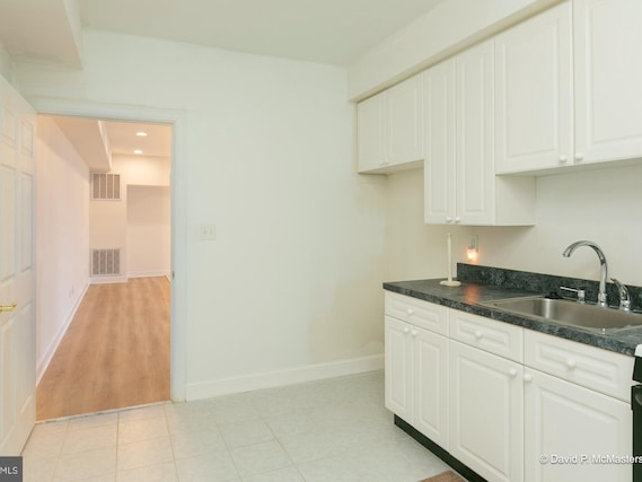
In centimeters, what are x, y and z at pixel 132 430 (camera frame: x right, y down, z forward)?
(-119, 119, 258)

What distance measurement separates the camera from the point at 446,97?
2595mm

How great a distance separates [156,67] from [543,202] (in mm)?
2678

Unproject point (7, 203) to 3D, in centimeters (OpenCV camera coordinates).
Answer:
(-157, -19, 203)

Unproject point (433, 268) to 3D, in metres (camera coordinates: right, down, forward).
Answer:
(0.86, 0.21, 3.23)

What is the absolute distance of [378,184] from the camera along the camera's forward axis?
12.1 ft

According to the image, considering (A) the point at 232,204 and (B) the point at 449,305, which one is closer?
(B) the point at 449,305

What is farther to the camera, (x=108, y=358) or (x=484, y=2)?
(x=108, y=358)

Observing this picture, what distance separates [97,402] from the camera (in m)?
2.99

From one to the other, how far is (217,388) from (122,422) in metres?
0.68

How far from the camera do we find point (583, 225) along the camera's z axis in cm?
221

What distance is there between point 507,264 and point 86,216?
782 centimetres

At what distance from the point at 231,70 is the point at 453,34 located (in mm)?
1605

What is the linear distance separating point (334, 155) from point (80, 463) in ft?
8.95

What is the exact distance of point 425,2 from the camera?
8.24ft

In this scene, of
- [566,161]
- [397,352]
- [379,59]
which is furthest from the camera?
[379,59]

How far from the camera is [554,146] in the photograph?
1.98m

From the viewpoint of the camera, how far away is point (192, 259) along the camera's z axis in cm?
304

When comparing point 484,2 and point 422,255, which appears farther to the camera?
point 422,255

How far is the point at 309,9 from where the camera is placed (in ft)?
8.41

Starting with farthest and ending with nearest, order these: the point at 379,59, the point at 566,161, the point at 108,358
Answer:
the point at 108,358
the point at 379,59
the point at 566,161

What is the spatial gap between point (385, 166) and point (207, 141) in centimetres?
136

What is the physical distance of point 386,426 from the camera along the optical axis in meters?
2.67
